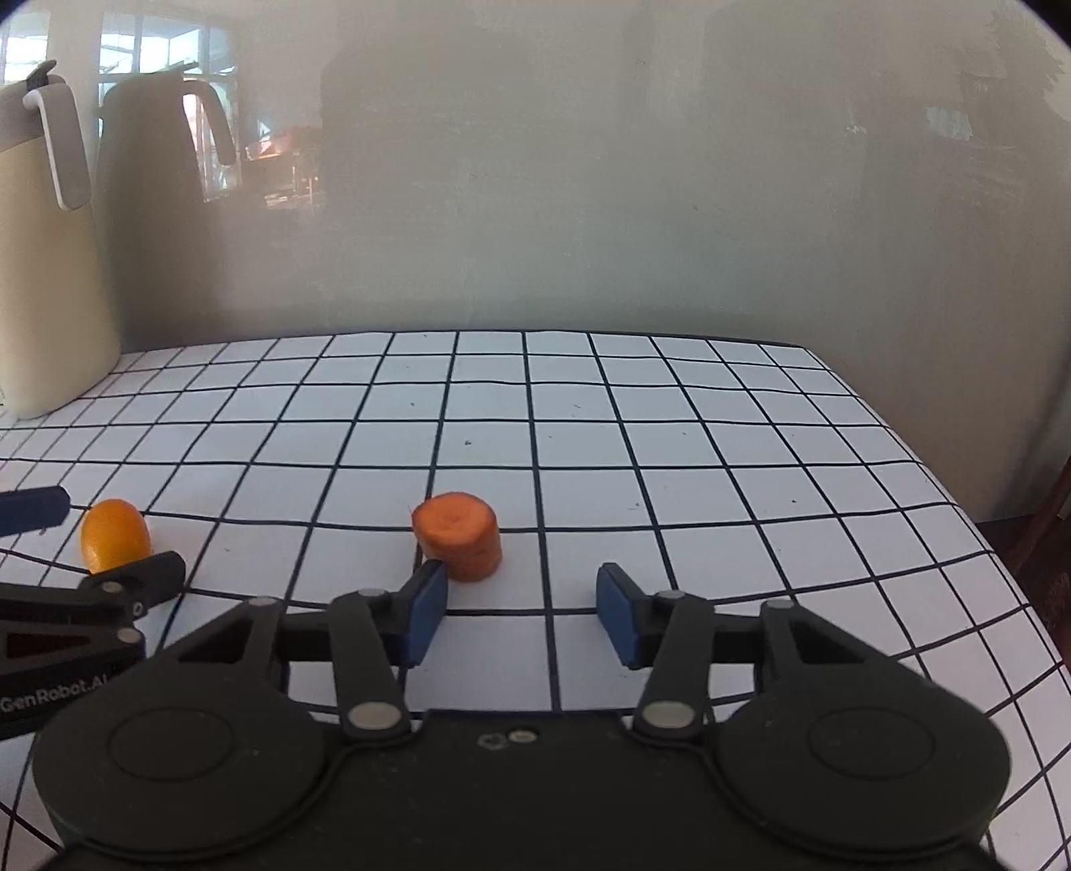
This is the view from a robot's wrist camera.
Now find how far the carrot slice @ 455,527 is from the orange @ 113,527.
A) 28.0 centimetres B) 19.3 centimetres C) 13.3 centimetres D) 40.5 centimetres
C
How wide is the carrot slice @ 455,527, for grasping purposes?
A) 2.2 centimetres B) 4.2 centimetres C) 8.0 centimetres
A
